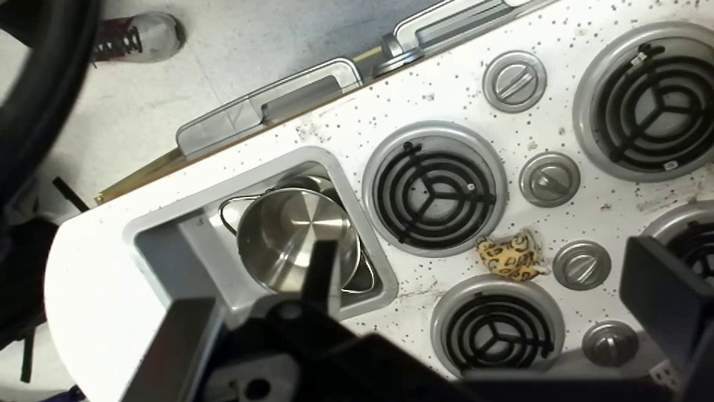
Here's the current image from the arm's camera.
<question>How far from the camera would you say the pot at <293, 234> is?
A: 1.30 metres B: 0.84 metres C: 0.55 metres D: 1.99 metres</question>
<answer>C</answer>
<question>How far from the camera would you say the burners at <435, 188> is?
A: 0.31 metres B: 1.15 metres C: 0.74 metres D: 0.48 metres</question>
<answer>D</answer>
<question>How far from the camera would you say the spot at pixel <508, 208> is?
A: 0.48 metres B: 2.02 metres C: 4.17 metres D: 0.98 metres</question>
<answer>A</answer>
